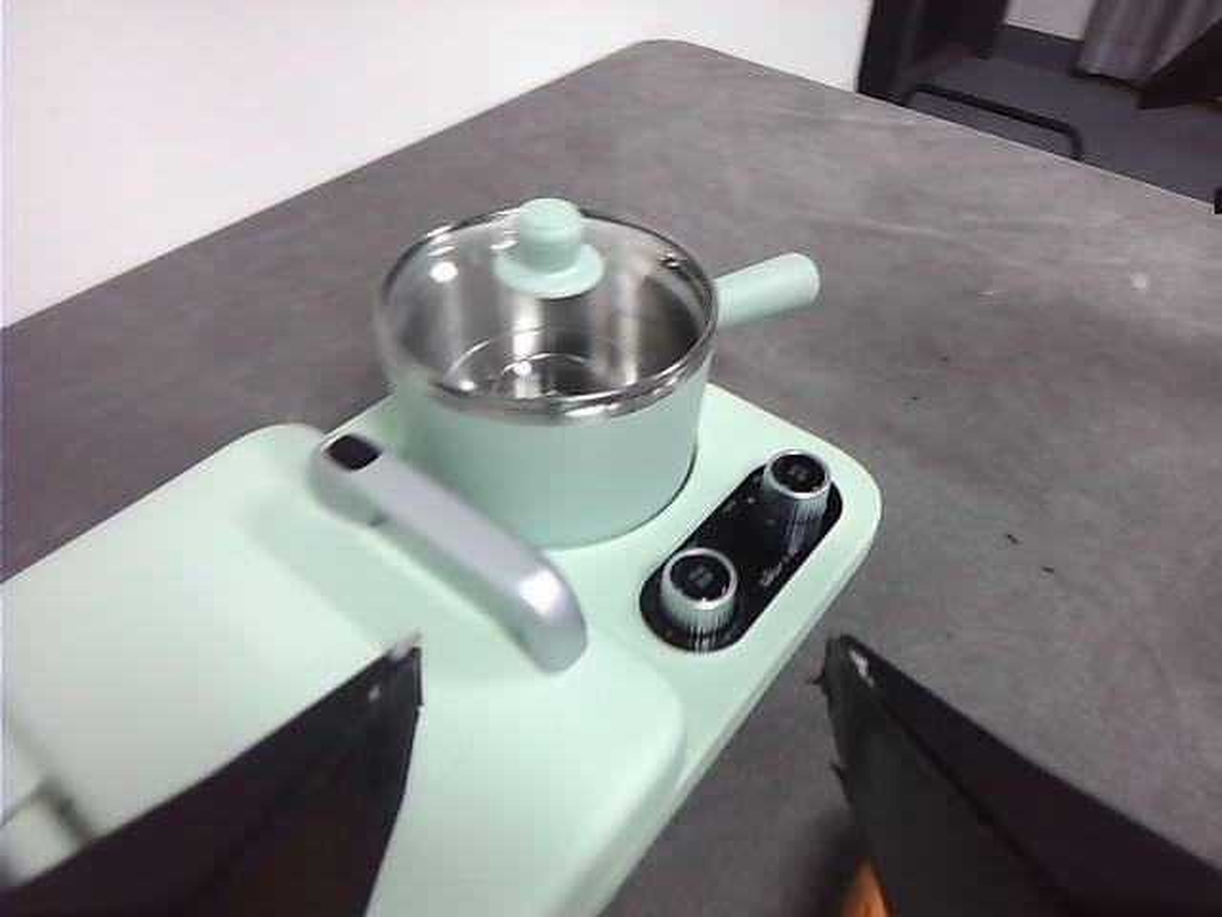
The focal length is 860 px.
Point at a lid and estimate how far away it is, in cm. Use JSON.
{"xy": [506, 285], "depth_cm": 38.3}
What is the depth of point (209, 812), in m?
0.080
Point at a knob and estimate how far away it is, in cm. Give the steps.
Pixel: (697, 577)
Edges: (698, 549), (698, 633)
Size in the image = 633 - 549 = 84 px
Real size ≈ 3.7 cm
Depth = focal length · real size / size in the image = 860 · 3.7 / 84 = 37.9 cm
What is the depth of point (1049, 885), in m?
0.068
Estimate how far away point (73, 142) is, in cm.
58.8
